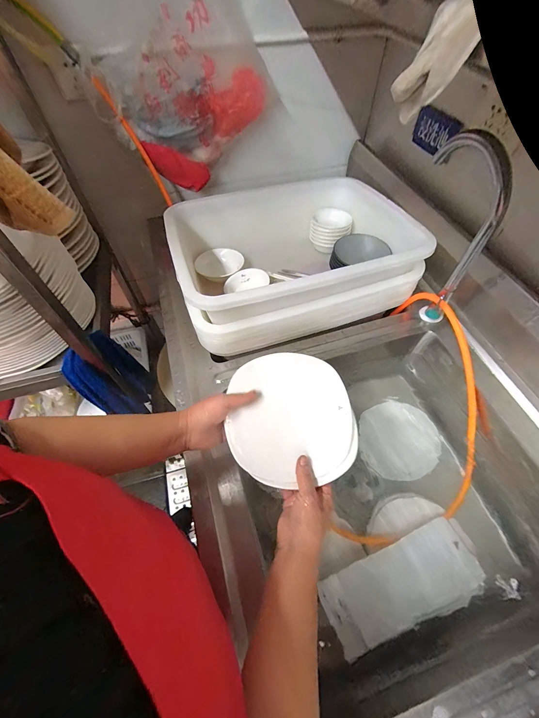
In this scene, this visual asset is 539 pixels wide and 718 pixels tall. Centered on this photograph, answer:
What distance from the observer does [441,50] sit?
271 mm

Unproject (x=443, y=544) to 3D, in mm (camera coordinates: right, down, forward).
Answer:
(336, 359, 557)

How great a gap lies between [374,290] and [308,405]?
0.309 meters

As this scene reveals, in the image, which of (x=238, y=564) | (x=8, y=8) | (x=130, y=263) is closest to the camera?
(x=238, y=564)

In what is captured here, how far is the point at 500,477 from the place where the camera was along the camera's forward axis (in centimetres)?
56.0

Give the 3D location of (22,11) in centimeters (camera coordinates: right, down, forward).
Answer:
(-44.6, -62.7, 51.9)

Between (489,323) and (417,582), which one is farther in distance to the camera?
(489,323)

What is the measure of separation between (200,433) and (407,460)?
18.81 inches

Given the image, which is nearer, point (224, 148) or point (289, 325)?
point (289, 325)

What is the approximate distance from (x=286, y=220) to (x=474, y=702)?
942 millimetres

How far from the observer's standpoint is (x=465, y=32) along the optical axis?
0.254 meters

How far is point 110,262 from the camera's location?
0.996 meters

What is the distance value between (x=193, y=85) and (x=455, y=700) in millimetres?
1147

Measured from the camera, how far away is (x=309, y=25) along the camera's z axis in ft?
2.200

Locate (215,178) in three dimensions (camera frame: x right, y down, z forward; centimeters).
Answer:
(-15.9, -53.3, 84.7)

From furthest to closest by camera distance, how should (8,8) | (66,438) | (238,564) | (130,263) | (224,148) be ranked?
(130,263), (224,148), (8,8), (238,564), (66,438)

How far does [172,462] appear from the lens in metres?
1.247

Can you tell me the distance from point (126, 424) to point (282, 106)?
34.78 inches

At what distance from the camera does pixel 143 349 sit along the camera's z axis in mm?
1320

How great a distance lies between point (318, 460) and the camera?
1.411ft

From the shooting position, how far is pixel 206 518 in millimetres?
478

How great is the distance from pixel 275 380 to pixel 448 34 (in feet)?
1.378

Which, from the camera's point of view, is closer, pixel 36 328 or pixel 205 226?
pixel 36 328
